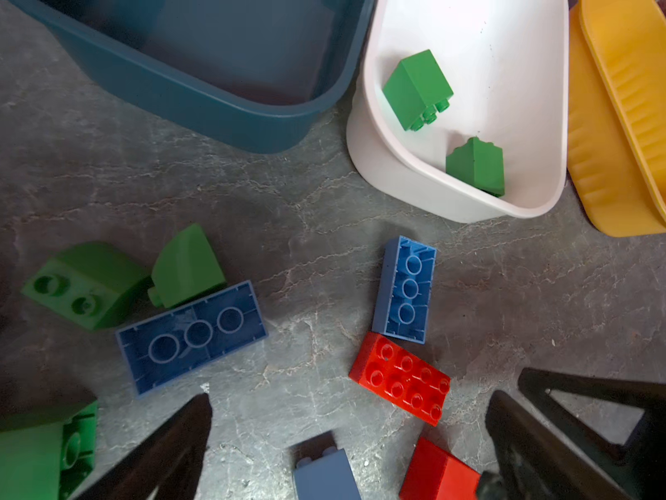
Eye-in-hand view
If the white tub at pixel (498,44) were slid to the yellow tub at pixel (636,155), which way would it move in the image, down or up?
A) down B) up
A) down
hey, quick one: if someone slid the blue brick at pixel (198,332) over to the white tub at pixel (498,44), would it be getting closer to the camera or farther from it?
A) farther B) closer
A) farther
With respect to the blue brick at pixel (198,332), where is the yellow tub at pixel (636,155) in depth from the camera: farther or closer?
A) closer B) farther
B) farther
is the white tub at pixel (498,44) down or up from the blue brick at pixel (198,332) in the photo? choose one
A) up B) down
A) up
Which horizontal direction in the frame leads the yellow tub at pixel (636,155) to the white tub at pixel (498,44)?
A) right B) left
B) left
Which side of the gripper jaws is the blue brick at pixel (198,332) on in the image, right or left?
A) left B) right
A) left
